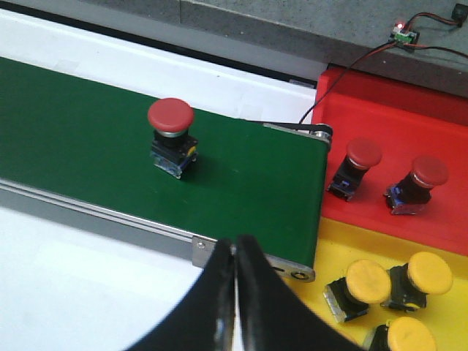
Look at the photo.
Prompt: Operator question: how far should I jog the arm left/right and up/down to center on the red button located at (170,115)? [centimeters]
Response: Left 5.6 centimeters and up 0.6 centimeters

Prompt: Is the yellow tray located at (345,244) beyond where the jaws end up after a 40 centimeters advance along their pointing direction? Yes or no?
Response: No

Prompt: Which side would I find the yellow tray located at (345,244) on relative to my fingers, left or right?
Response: Right

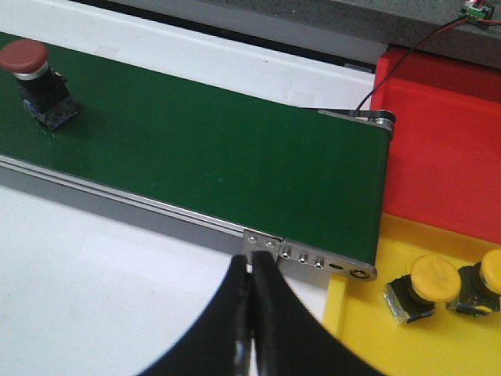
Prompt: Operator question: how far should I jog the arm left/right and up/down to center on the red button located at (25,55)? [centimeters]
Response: Left 18.4 centimeters and up 5.4 centimeters

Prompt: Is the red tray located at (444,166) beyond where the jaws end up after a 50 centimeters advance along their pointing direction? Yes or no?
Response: No

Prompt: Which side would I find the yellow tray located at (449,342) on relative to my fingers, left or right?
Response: Right

